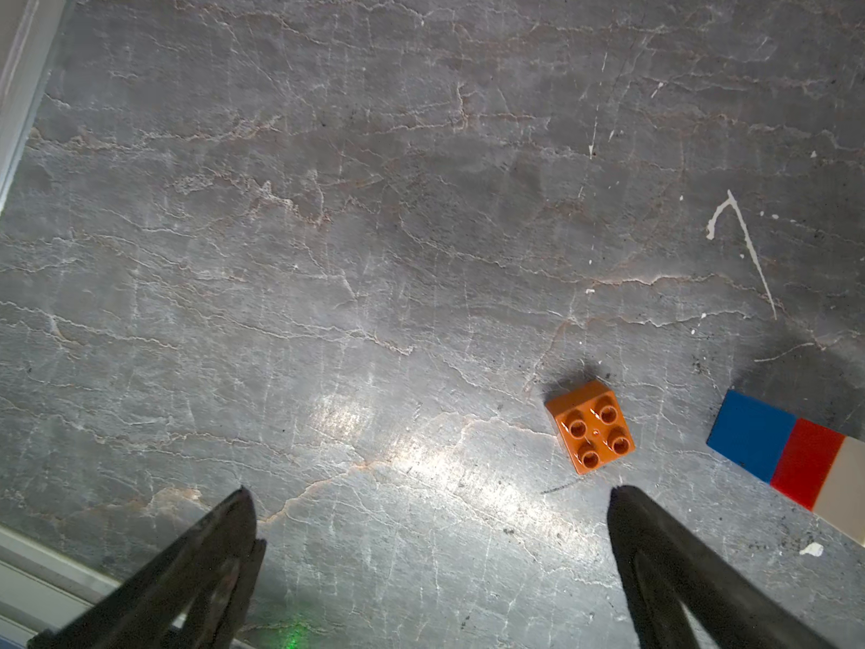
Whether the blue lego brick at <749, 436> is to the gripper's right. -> Yep
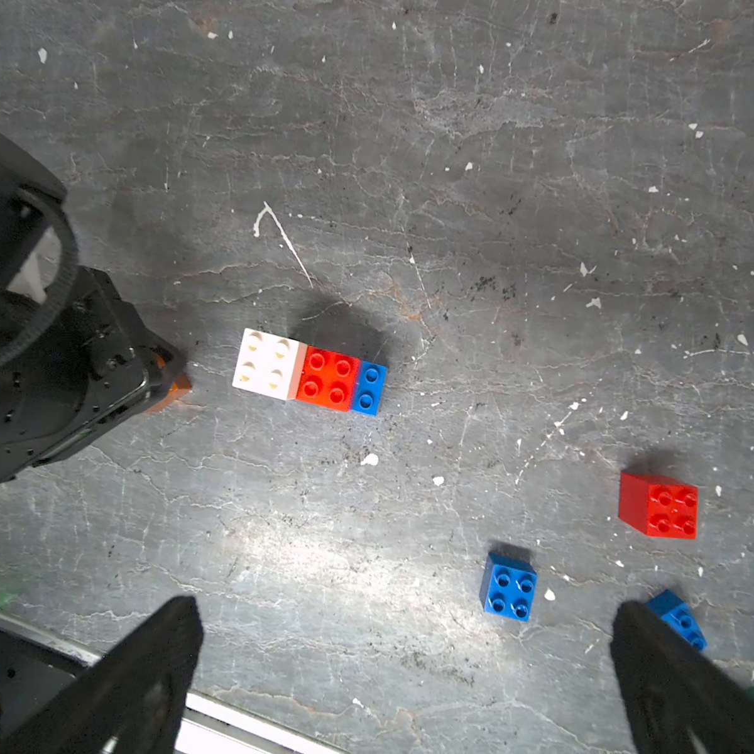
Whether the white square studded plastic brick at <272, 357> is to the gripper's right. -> Nope
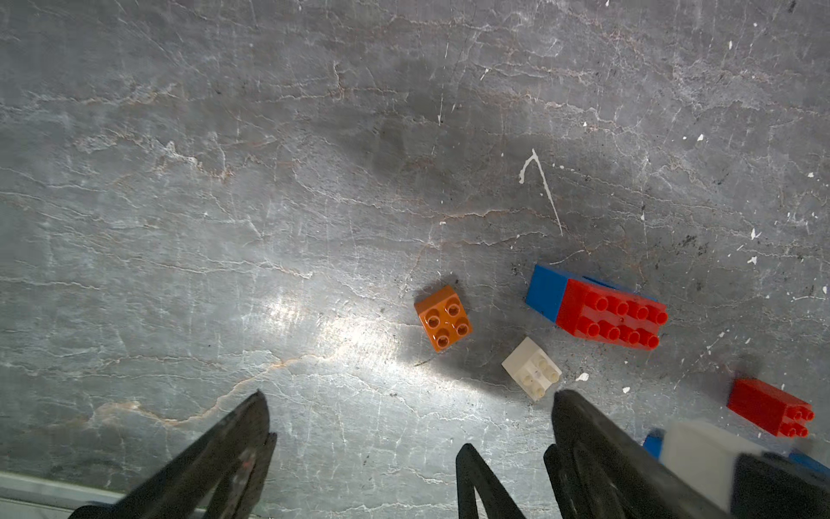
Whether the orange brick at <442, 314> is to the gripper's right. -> Yep
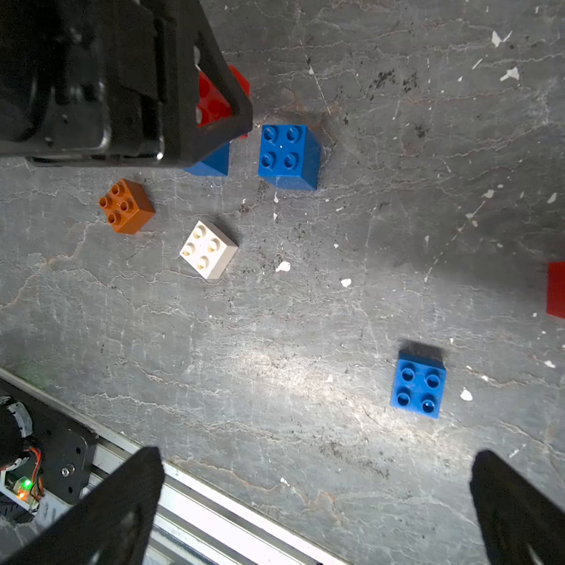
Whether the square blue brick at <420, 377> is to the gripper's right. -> Yep
